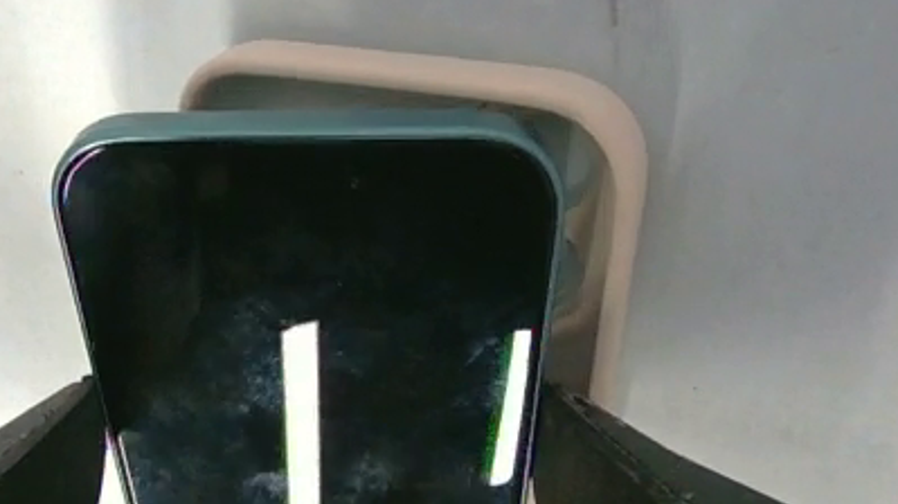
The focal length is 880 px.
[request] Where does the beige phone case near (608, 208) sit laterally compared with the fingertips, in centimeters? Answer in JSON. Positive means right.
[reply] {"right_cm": 4.4}
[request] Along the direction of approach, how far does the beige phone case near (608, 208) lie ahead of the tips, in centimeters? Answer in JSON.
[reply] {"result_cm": 1.4}
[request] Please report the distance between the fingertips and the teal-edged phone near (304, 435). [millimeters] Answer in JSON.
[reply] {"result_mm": 8}
